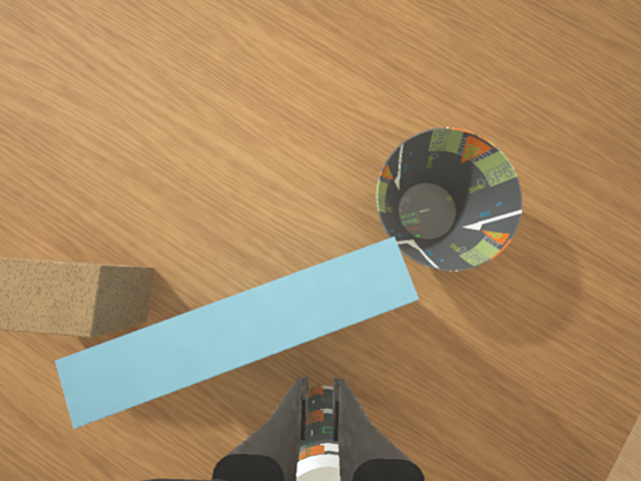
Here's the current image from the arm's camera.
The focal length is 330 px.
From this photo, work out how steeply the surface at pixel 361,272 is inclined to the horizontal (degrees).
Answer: 0°
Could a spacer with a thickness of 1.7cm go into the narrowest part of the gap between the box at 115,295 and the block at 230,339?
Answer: yes
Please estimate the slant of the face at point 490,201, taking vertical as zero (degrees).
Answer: 29°
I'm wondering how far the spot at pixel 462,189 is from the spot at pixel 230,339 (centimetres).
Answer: 24.1cm
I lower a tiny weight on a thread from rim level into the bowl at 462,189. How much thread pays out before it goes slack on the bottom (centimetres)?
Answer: 5.3cm
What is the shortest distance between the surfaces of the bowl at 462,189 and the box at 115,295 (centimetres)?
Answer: 20.5cm
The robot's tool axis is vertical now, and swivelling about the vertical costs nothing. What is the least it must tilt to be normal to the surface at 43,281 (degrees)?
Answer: 0°
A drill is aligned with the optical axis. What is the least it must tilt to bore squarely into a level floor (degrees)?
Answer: 6°
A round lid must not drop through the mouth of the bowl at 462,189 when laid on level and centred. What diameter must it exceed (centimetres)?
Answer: 11.2cm
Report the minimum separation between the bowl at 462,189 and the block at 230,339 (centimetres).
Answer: 1.7cm
